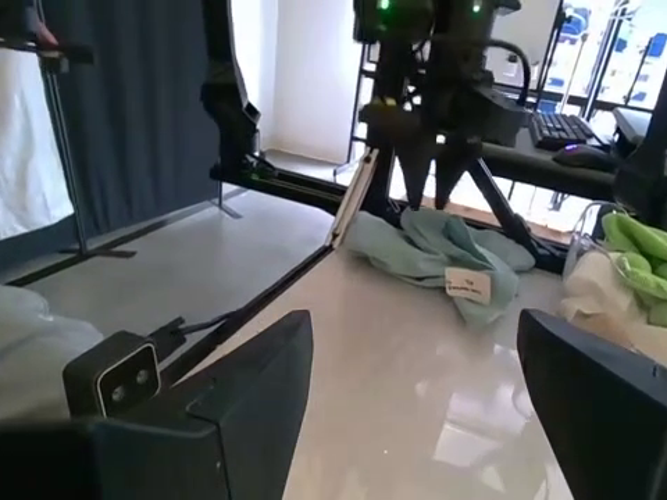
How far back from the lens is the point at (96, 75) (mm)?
roughly 1976 mm

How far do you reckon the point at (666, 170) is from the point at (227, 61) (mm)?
roughly 569 mm

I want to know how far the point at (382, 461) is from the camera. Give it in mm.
roughly 289 mm

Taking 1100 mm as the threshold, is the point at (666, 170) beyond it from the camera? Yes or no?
no

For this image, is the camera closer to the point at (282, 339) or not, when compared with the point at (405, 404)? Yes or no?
yes

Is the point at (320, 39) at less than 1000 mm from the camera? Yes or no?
no

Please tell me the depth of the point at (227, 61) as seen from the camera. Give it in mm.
roughly 639 mm

